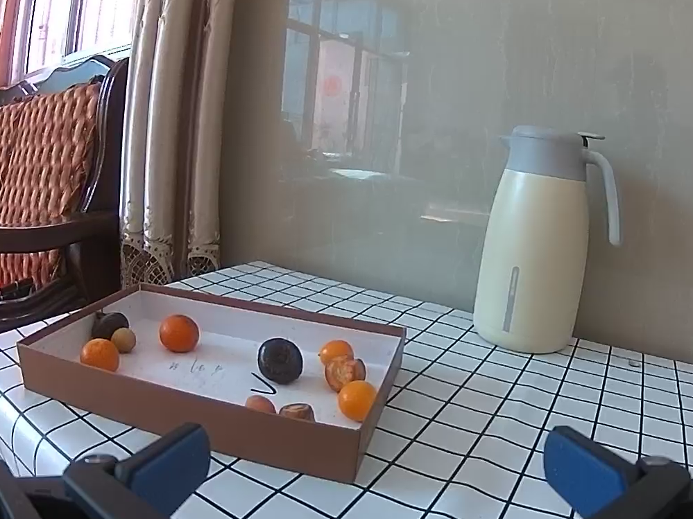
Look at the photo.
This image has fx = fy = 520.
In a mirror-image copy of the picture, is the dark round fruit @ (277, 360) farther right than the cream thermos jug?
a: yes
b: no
a: yes
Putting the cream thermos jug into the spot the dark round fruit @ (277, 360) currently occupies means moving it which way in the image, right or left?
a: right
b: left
b: left
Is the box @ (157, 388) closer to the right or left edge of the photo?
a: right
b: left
b: left
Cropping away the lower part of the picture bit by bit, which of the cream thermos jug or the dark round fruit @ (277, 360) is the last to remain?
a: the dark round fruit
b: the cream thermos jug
b: the cream thermos jug
